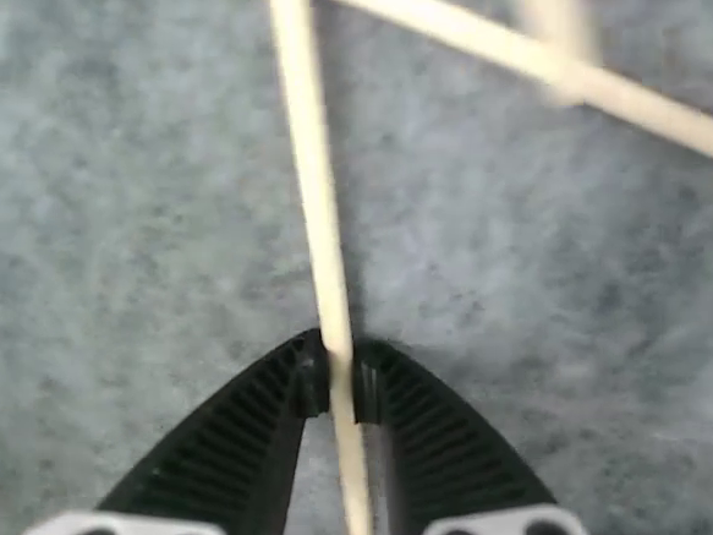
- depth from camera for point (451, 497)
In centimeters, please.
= 8.7
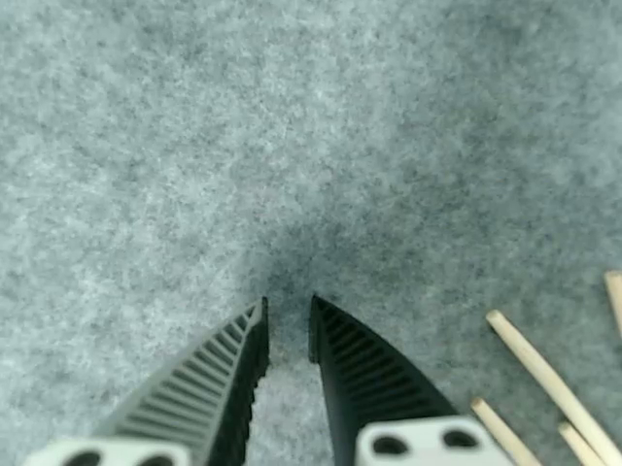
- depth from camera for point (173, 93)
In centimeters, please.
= 10.6
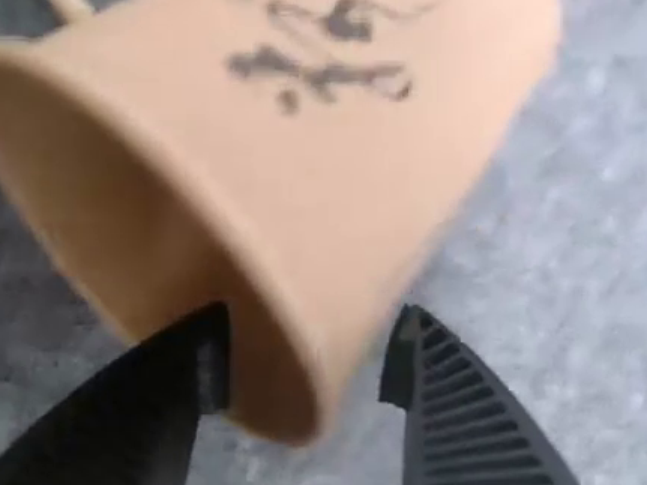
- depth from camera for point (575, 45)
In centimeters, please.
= 21.7
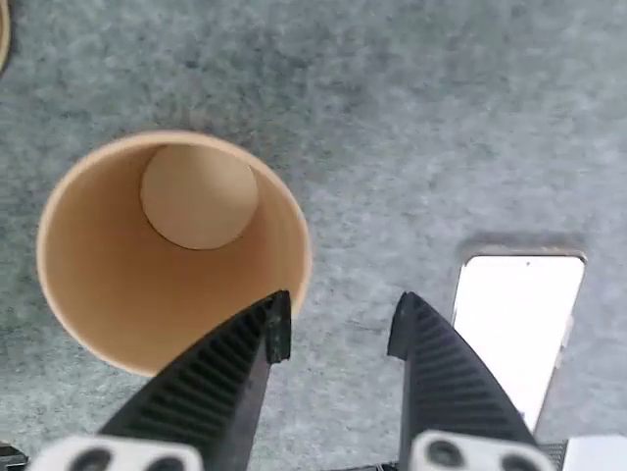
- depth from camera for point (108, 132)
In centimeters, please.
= 19.0
